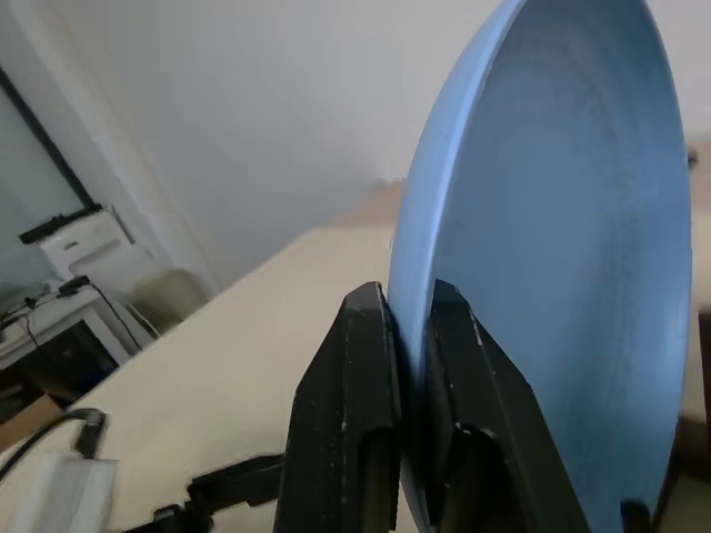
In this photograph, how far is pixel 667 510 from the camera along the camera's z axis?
21.1 centimetres

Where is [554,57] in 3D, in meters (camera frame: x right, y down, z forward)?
(0.063, -0.064, 0.133)

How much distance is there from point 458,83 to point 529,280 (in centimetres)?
8.8

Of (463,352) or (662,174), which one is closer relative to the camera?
(463,352)

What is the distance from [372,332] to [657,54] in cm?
16.5

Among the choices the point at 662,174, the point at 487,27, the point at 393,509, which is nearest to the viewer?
the point at 393,509

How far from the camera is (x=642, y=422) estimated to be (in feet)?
0.588

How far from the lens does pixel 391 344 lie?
6.9 cm

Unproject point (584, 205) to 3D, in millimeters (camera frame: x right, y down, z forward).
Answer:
(94, -24, 174)

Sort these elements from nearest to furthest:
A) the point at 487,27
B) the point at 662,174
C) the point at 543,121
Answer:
the point at 487,27 < the point at 543,121 < the point at 662,174

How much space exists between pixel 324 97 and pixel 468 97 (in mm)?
822

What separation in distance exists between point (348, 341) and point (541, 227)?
0.353 feet

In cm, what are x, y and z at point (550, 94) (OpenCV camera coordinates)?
(6.4, -5.5, 13.9)

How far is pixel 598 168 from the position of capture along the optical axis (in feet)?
0.577

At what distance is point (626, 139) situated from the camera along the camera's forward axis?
181 mm

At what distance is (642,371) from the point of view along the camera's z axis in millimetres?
190

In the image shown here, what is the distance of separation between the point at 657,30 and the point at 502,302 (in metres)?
0.112

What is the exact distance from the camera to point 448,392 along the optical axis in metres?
0.062

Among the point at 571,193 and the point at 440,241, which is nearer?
the point at 440,241

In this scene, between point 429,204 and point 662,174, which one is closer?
point 429,204

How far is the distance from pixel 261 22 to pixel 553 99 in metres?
0.834

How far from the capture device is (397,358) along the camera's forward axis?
0.074 meters

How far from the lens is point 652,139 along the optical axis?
0.183 metres
